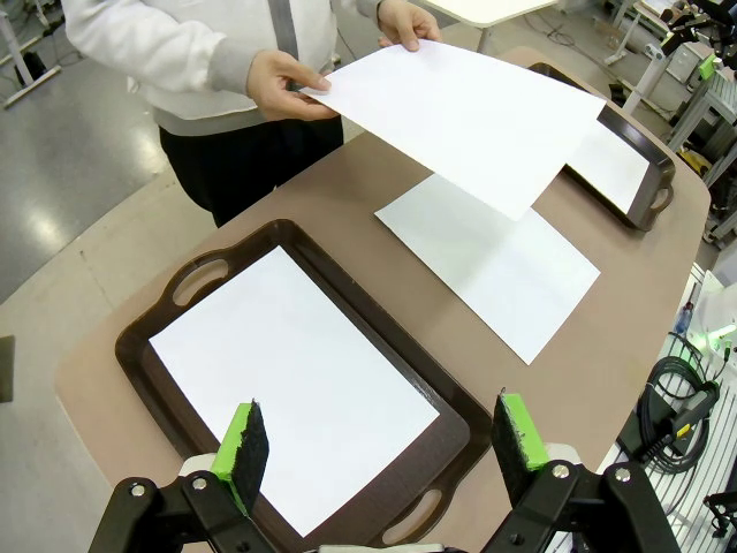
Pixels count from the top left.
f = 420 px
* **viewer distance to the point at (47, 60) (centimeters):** 210.1
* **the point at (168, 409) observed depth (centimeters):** 43.3
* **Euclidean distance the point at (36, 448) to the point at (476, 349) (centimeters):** 160.0
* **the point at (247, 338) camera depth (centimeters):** 48.5
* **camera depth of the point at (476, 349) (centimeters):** 51.1
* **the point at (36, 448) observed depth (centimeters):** 111.0
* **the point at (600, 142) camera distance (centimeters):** 71.9
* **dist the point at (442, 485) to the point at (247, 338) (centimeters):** 28.6
